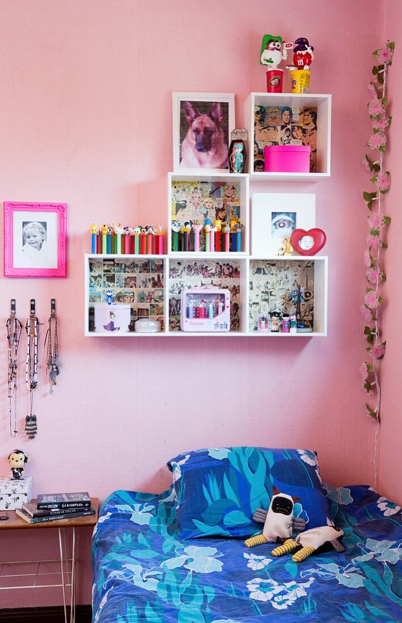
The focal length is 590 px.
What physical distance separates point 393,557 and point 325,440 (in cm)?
73

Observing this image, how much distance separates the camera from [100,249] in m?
2.44

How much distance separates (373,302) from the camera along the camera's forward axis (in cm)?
258

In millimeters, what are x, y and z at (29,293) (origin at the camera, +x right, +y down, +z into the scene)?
(-729, -76, 2490)

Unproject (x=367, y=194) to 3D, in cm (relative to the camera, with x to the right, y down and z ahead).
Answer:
(74, -52, 261)

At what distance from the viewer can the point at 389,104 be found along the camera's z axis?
8.25 ft

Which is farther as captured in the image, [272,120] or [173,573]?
[272,120]

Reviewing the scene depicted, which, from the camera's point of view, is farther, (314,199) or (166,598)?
(314,199)

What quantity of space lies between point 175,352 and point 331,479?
0.92 m

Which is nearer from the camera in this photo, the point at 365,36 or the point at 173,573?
the point at 173,573

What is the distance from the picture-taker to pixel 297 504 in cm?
221

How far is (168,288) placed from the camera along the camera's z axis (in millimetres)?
2396

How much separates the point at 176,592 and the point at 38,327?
123cm

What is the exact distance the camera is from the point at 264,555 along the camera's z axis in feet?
6.70

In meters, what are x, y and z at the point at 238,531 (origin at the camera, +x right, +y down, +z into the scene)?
(0.14, 0.82, 2.20)

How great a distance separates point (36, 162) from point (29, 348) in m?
0.78

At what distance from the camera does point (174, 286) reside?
101 inches

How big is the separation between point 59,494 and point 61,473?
0.14 m

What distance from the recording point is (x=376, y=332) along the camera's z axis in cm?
260

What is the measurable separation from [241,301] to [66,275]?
0.76 m

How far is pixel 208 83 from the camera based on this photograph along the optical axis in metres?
2.54
